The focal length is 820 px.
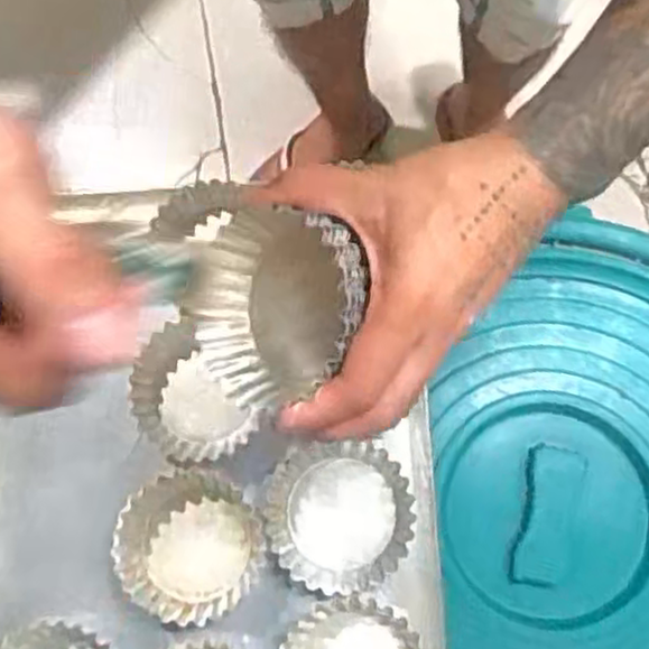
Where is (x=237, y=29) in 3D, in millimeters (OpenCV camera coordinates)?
(-129, -437, 1204)

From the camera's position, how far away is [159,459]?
22.84 inches

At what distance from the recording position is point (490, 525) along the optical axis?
1.971ft

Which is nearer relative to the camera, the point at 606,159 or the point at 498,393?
the point at 606,159

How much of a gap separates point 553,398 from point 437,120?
64.7cm

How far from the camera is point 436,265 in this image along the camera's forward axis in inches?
13.49

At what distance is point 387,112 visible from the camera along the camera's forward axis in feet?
3.91

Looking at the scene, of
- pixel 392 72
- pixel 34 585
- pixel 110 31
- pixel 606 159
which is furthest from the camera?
pixel 110 31

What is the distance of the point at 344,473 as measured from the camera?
1.926 ft

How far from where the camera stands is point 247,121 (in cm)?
119.7

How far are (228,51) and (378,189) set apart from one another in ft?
3.04

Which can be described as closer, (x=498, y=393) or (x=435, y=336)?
(x=435, y=336)

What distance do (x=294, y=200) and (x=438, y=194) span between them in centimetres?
6.7

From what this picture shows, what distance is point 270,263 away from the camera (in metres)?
0.42

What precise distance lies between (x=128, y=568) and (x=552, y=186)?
387 mm

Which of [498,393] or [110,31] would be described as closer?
[498,393]

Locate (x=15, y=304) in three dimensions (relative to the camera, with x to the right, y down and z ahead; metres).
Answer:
(-0.085, -0.006, 0.226)

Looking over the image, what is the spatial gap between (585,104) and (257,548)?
37.5 cm

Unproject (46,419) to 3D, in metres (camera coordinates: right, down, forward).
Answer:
(-0.198, 0.068, 0.587)

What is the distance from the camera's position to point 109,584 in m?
0.57

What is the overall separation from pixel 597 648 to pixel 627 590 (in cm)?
4.5

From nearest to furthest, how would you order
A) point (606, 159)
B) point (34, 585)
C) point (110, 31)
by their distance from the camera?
1. point (606, 159)
2. point (34, 585)
3. point (110, 31)

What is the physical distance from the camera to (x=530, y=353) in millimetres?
618
